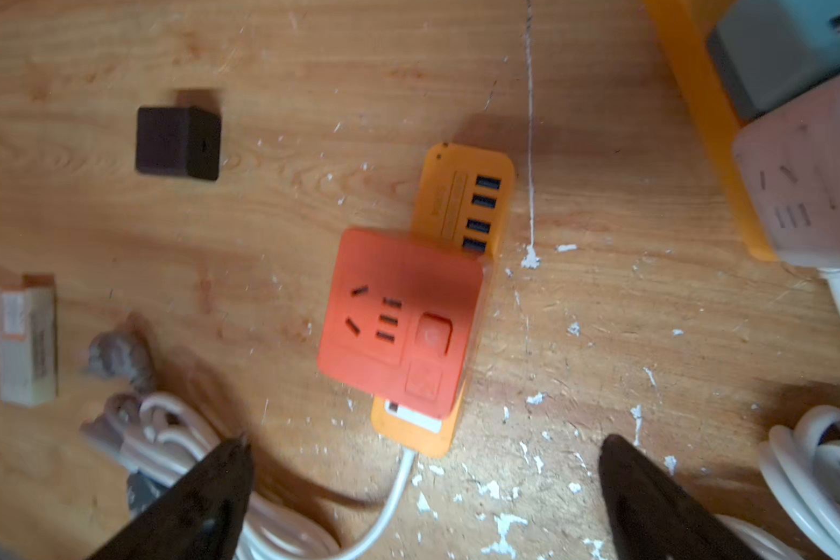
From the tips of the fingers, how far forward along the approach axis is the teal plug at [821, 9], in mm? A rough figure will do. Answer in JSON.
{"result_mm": 67}
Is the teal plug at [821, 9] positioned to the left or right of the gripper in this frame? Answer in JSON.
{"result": "right"}
